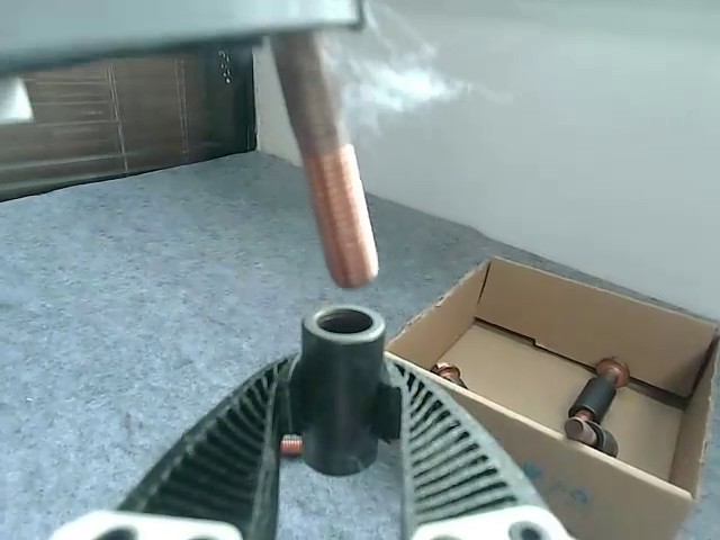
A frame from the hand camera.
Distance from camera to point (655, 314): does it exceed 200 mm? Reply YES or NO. YES.
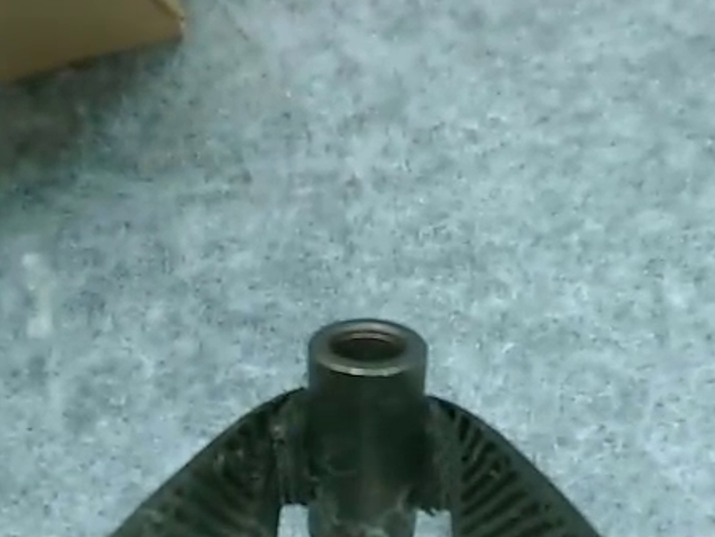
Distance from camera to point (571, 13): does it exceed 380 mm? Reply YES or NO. NO.
